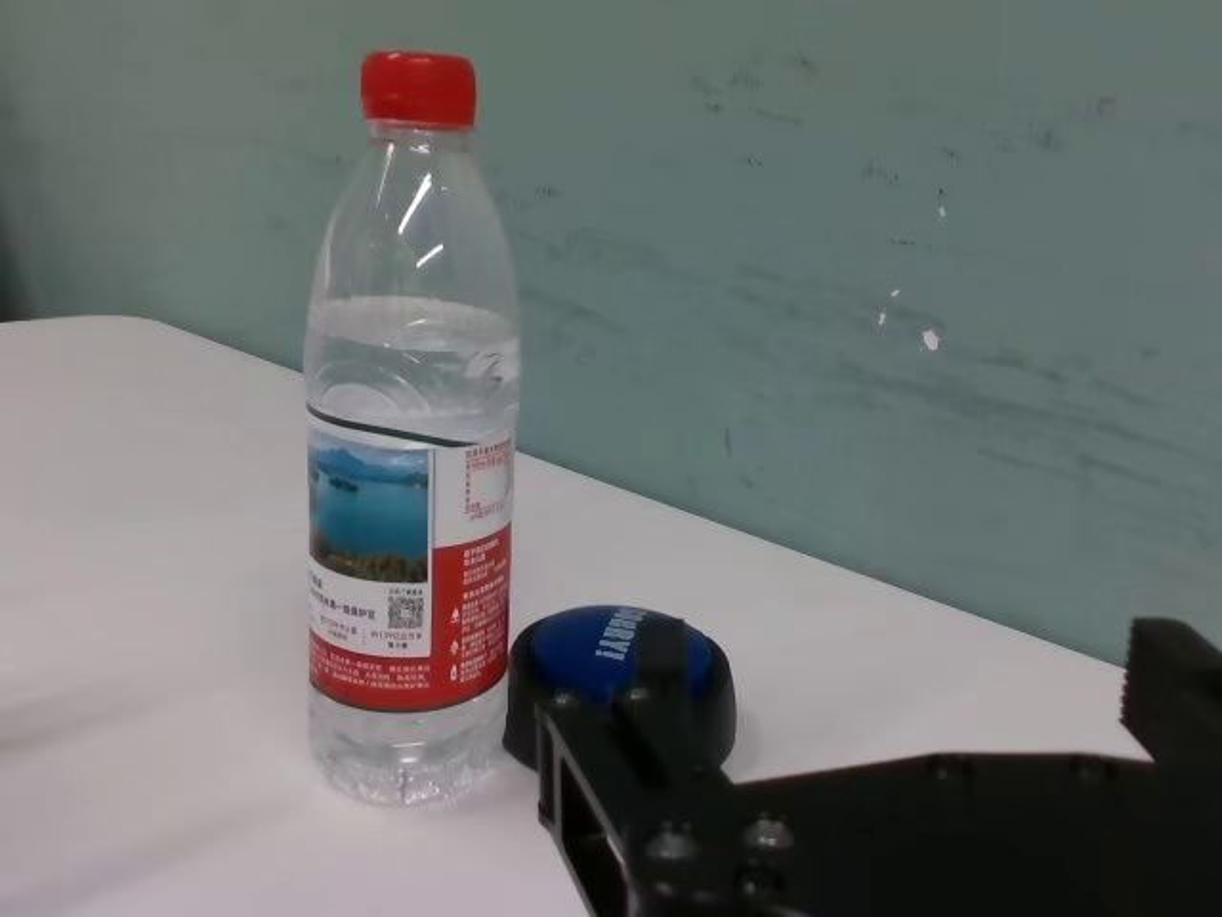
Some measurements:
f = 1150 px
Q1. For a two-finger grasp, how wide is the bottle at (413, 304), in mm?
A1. 59

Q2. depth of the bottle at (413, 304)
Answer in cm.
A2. 32.1

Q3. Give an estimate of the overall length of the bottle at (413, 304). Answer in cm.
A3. 22.1

